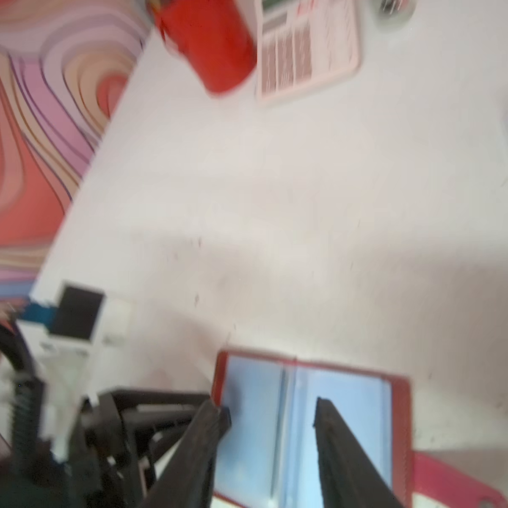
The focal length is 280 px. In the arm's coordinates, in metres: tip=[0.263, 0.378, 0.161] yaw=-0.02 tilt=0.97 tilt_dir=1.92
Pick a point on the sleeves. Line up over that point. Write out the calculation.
Sleeves: pixel (352, 395)
Spot straight below the gripper: (345, 399)
Offset right in the image ≈ 0.005 m
Offset up in the image ≈ 0.002 m
Image right, in the arm's axes = (cos(yaw), sin(yaw)) = (cos(-0.02), sin(-0.02)) = (1.000, -0.020)
Image up, in the arm's axes = (-sin(yaw), cos(yaw)) = (0.020, 1.000)
Move = offset right * image right + offset up * image up = 0.005 * (1.000, -0.020) + 0.002 * (0.020, 1.000) = (0.005, 0.002) m
Target = tip + move = (0.263, 0.378) + (0.005, 0.002) = (0.268, 0.380) m
Distance to move = sqrt(0.005^2 + 0.002^2) = 0.005 m
Already lined up (within 0.02 m)? 0.005 < 0.02, so yes
